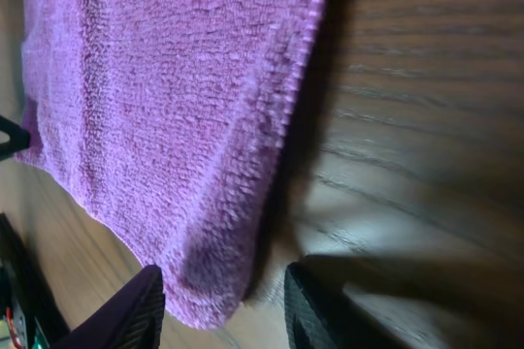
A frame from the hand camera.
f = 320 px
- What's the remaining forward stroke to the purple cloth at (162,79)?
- 63 mm forward.
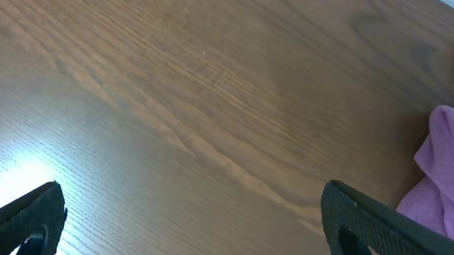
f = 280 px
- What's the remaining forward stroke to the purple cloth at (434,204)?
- 173 mm forward.
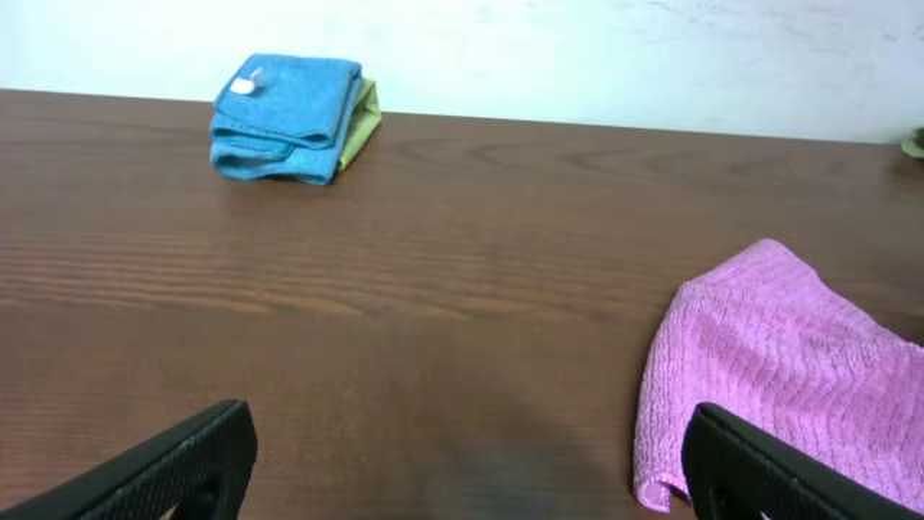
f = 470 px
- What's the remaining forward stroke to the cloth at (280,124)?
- 374 mm forward.
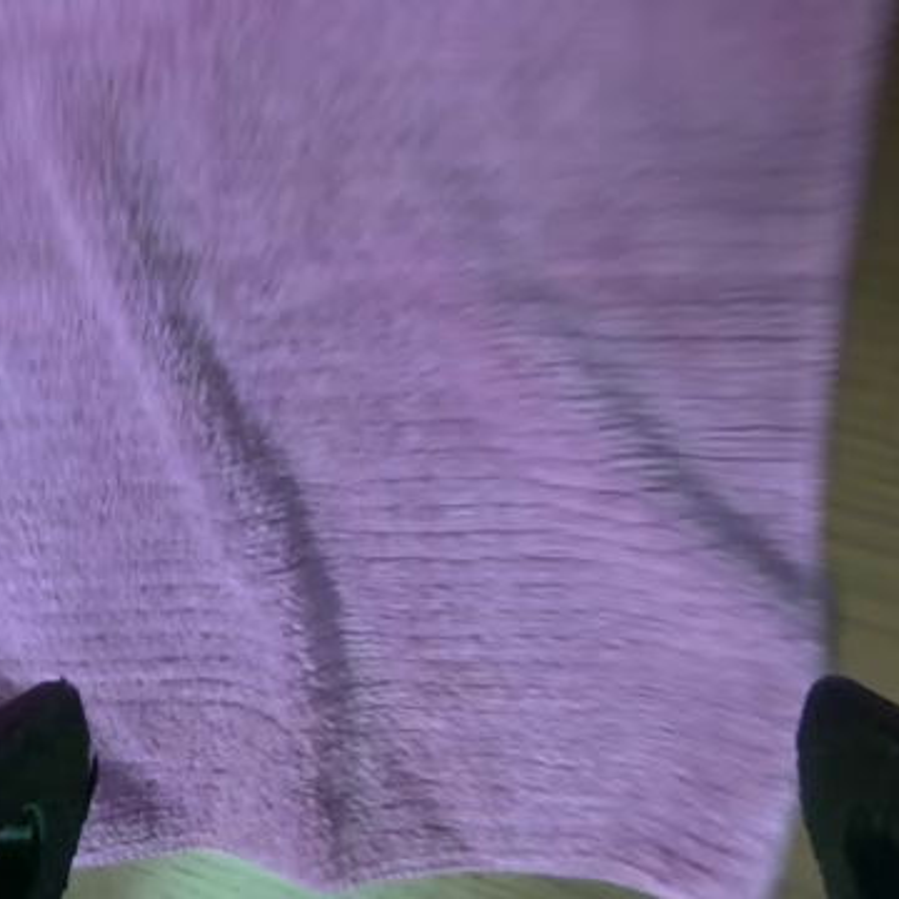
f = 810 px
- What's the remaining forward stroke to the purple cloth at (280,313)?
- 132 mm forward.
